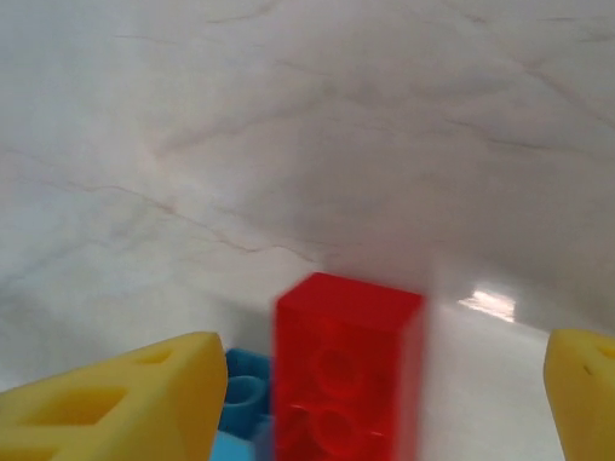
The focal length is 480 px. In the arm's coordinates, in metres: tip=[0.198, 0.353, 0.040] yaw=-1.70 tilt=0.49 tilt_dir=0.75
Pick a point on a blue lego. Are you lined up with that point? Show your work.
Blue lego: at (242, 392)
Going straight down, the gripper lands at: (399, 334)
Gap right in the picture ≈ -0.049 m
Gap up in the picture ≈ -0.030 m
Picture right, in the arm's axes = (cos(yaw), sin(yaw)) = (cos(-1.70), sin(-1.70)) = (-0.129, -0.992)
Picture up, in the arm's axes = (-sin(yaw), cos(yaw)) = (0.992, -0.129)
Move = gap right · picture right + gap up · picture up = -0.049 · (-0.129, -0.992) + (-0.030) · (0.992, -0.129) = (-0.023, 0.052) m
Target = tip + move = (0.198, 0.353) + (-0.023, 0.052) = (0.175, 0.405) m
Length of the move = √((-0.023)² + 0.052²) = 0.057 m
Lined up (within 0.02 m)? 0.057 ≥ 0.02, so no
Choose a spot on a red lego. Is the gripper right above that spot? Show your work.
Red lego: at (344, 374)
Going straight down, the gripper lands at: (399, 334)
Gap right in the picture ≈ -0.013 m
Gap up in the picture ≈ -0.012 m
Picture right, in the arm's axes = (cos(yaw), sin(yaw)) = (cos(-1.70), sin(-1.70)) = (-0.129, -0.992)
Picture up, in the arm's axes = (-sin(yaw), cos(yaw)) = (0.992, -0.129)
Move = gap right · picture right + gap up · picture up = -0.013 · (-0.129, -0.992) + (-0.012) · (0.992, -0.129) = (-0.010, 0.014) m
Target = tip + move = (0.198, 0.353) + (-0.010, 0.014) = (0.188, 0.367) m
Length of the move = √((-0.010)² + 0.014²) = 0.017 m
Lined up (within 0.02 m)? 0.017 < 0.02, so yes
